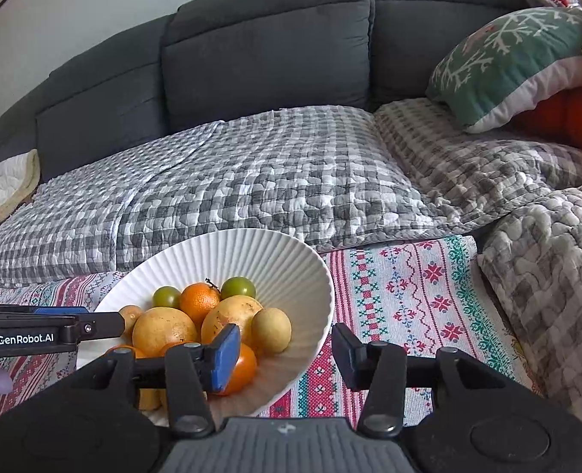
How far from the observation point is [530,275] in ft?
0.625

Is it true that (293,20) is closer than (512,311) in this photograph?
No

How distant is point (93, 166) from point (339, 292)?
0.850 m

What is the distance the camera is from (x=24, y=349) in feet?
0.366

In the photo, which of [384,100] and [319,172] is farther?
[384,100]

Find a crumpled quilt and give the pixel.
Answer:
[567, 274]

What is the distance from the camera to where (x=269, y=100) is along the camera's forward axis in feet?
2.373

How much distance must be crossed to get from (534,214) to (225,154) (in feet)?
1.473

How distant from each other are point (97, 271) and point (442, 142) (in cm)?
49.0

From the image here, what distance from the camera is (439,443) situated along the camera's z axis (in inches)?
1.76

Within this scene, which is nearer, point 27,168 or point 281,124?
point 281,124

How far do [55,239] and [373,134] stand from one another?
1.824 feet

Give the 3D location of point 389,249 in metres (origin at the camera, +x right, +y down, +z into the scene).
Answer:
(0.083, 0.010, 0.260)

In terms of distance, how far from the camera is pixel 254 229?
30.0cm

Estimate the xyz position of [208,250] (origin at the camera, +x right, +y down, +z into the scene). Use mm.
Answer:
(-80, 13, 304)

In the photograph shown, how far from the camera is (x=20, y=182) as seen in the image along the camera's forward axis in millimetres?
848

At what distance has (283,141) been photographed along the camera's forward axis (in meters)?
0.499

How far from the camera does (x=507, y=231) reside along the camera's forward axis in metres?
0.219
